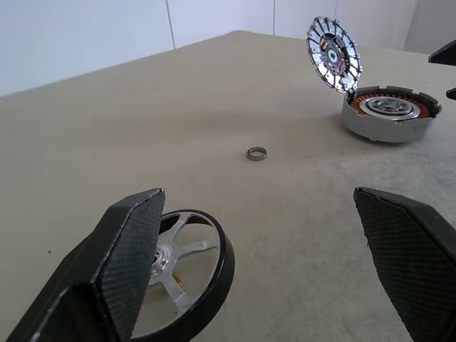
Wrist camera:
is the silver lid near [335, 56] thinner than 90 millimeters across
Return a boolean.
True
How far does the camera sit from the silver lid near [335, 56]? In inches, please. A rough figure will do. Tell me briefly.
From the viewpoint of this photo, the silver lid near [335, 56] is 12 inches away.
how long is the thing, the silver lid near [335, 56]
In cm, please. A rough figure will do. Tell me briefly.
The length of the silver lid near [335, 56] is about 8 centimeters.
